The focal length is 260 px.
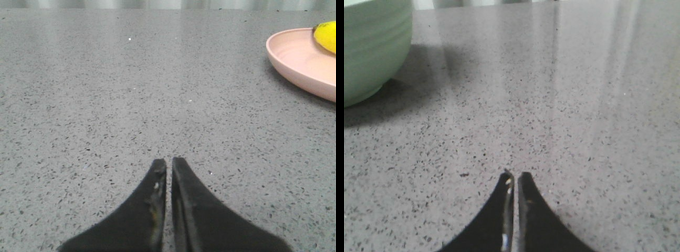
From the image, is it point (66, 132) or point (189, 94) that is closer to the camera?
point (66, 132)

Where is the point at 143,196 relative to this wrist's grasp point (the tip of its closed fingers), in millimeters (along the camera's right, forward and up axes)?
(-7, -39, 9)

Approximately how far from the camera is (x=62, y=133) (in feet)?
0.698

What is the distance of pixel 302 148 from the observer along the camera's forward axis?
20.1 cm

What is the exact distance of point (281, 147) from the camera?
20.2cm

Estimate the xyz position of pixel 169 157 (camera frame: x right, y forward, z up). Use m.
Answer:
(0.001, 0.191, -0.031)

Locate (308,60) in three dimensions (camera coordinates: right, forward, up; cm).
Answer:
(18.3, 34.1, 7.2)

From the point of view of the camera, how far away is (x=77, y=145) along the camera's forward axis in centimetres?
20.1

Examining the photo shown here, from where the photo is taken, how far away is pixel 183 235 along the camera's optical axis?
7.0 cm

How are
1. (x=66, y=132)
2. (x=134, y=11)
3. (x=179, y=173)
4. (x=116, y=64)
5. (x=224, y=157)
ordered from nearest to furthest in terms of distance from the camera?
1. (x=179, y=173)
2. (x=224, y=157)
3. (x=66, y=132)
4. (x=116, y=64)
5. (x=134, y=11)

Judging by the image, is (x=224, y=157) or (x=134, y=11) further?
(x=134, y=11)

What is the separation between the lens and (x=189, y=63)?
1.109 ft

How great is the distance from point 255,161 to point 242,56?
0.692 ft

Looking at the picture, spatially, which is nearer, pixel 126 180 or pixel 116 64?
pixel 126 180

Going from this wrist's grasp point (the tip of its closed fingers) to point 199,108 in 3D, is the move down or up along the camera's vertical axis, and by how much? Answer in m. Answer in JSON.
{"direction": "up", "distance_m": 0.039}

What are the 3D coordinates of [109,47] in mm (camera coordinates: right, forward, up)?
(-86, 385, 102)

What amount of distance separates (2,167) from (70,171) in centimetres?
4.8

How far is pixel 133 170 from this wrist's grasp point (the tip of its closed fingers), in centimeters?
6.8

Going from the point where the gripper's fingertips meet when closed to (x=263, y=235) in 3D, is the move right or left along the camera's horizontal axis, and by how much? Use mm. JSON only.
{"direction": "right", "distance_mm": 21}

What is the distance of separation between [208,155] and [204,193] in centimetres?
11.4

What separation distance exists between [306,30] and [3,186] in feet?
1.302

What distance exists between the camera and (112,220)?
2.51 inches

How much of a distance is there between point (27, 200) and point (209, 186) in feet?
0.371

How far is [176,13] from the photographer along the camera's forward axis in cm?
56.6

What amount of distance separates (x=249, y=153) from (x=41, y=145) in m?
0.159

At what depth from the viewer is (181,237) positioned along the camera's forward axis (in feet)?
0.255

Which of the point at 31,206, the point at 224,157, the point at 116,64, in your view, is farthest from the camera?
the point at 116,64
